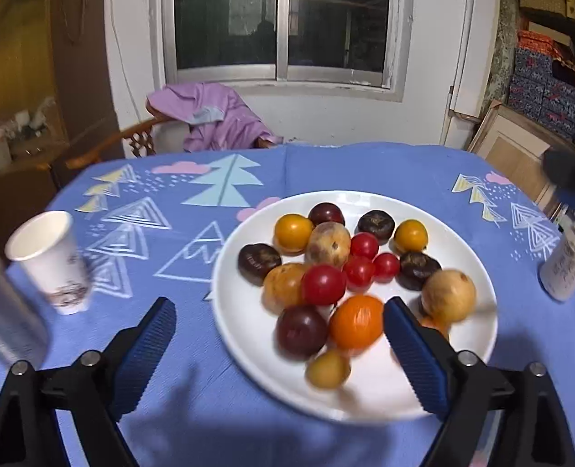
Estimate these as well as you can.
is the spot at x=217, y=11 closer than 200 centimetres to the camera yes
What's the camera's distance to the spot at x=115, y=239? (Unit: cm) It's roughly 29.5 centimetres from the lens.
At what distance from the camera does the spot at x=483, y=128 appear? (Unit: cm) 115.8 centimetres, roughly.
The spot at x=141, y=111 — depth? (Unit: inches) The depth is 43.6 inches.
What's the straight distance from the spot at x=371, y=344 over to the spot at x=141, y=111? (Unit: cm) Roughly 135.6 centimetres in a straight line.
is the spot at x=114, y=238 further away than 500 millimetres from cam no
